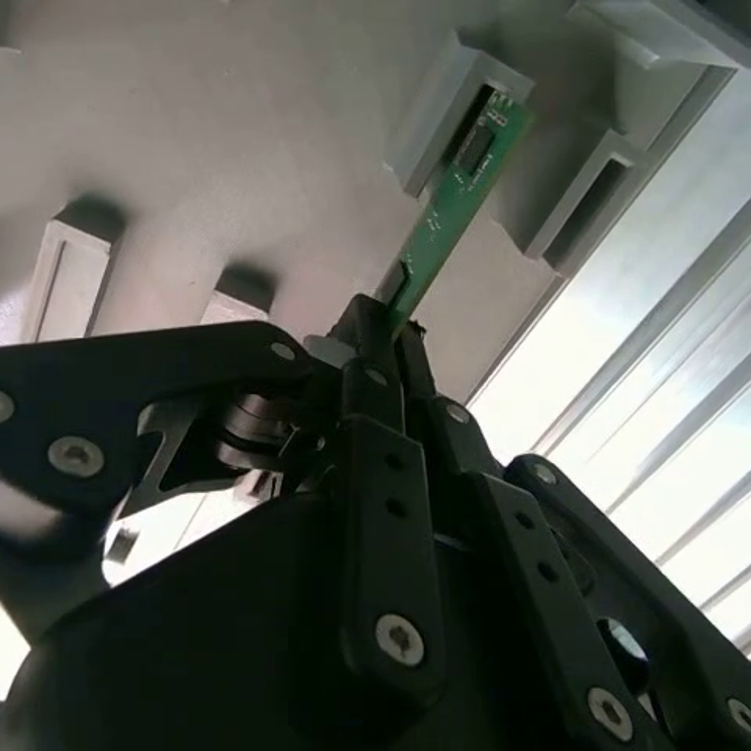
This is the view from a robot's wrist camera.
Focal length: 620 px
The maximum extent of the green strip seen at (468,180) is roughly 56mm.
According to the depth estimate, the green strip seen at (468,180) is 146mm from the camera.
